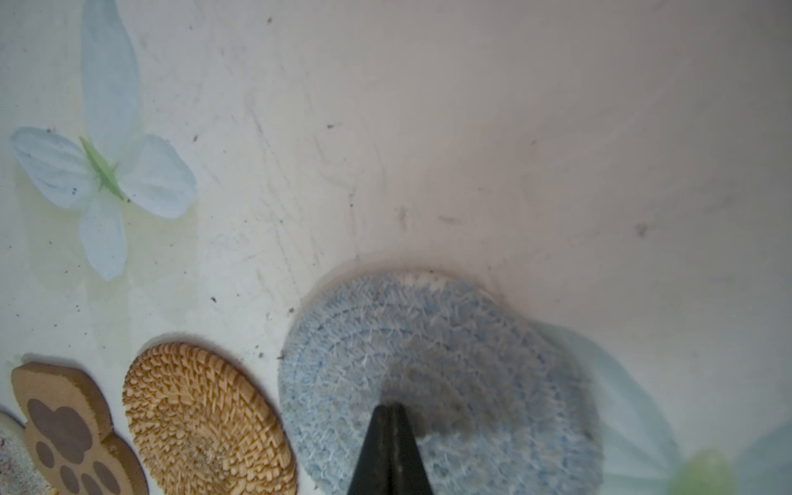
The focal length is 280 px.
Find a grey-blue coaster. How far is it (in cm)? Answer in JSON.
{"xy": [441, 342], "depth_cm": 8.6}
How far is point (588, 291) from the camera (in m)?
0.07
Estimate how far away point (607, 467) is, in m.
0.08
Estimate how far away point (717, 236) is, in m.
0.06
